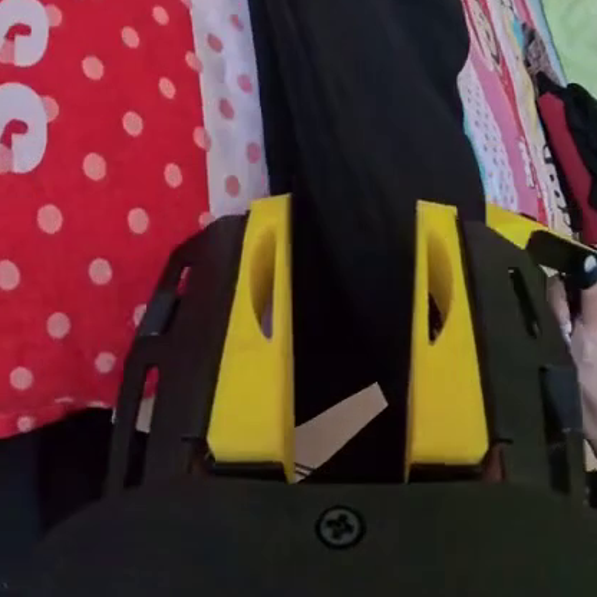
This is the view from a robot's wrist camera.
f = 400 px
Q: Is point (60, 263) nearer than 9 inches to the camera or not?
A: Yes.
Q: Give me the range from the camera to point (131, 30). (Unit: inches)
A: 4
Q: how far away is point (15, 381) from the camera in this shot
(Unit: inches)
A: 4
Q: Find the depth of point (79, 137). (Unit: inches)
A: 4
Q: From where this photo was taken, how far away is point (92, 267)? (Unit: inches)
A: 4
Q: So how far is point (60, 263) from point (13, 68)? (Unit: inches)
A: 2
Q: Find the distance between point (172, 184) and the camera. (Unit: inches)
A: 5
Q: Report the depth value at point (13, 68). (Unit: inches)
A: 3
